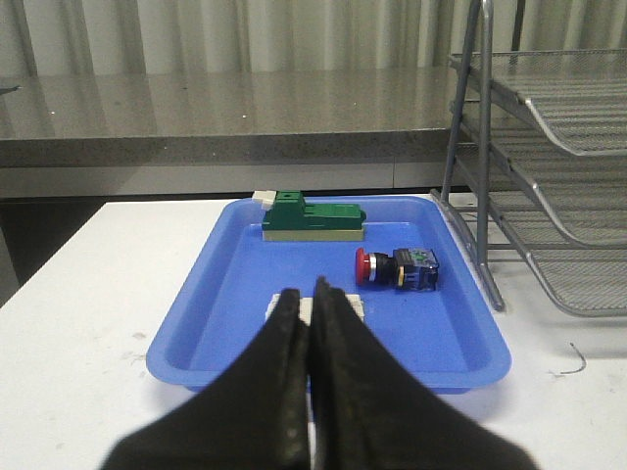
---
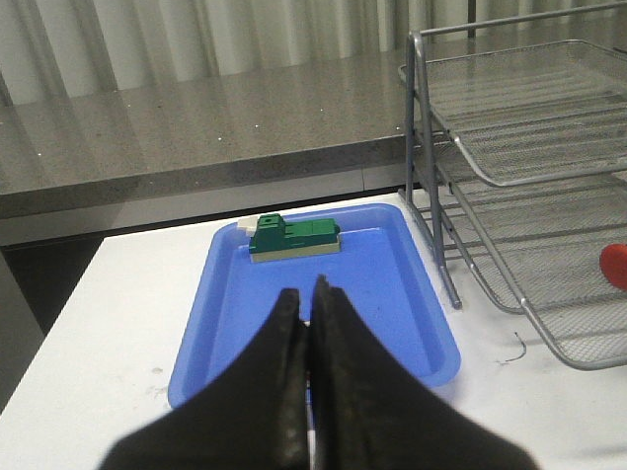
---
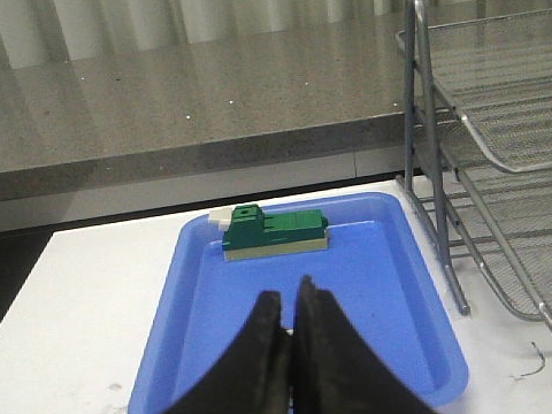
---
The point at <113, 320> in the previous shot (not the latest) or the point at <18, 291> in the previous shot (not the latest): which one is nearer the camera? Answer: The point at <113, 320> in the previous shot (not the latest)
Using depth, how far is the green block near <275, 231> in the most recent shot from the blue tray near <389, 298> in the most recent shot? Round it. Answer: Approx. 15cm
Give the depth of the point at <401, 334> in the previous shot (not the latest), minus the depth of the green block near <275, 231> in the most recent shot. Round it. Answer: -13cm
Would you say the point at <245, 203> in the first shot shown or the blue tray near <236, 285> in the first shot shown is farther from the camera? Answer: The point at <245, 203> in the first shot shown
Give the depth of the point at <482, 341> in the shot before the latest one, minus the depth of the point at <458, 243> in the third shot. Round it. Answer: -10cm
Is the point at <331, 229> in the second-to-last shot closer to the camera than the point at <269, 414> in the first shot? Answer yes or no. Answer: No
